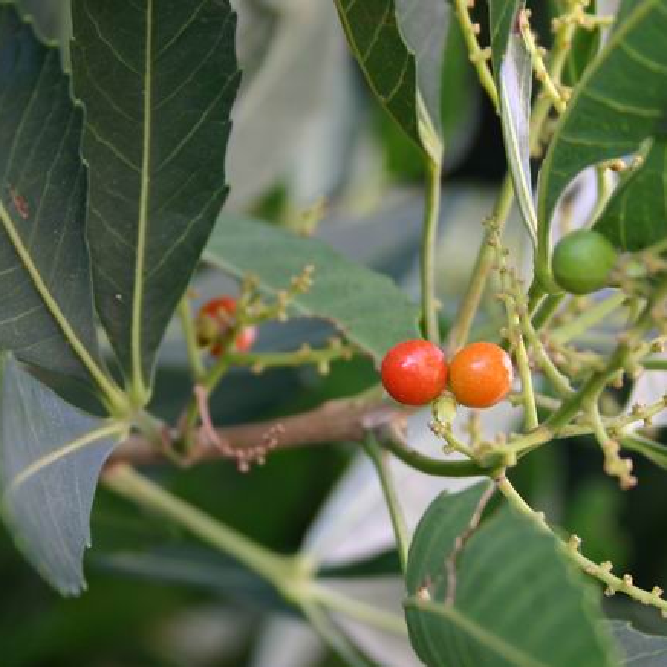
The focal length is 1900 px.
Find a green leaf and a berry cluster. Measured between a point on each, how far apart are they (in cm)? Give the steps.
Green leaf: pixel (45, 470), depth ≈ 22.3 cm
Berry cluster: pixel (435, 374), depth ≈ 23.5 cm
Gap in the image plane ≈ 4.7 cm
Depth gap = 23.5 − 22.3 = 1.2 cm
Straight-line distance = √(gap in the image plane² + depth gap²) = √(4.7² + 1.2²) = 4.9 cm
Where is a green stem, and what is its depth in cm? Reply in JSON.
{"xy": [606, 566], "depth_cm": 22.6}
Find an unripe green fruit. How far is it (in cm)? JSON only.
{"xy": [583, 262], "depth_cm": 21.0}
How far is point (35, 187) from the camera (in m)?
0.230
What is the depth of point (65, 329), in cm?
24.6
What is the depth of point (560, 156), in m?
0.221
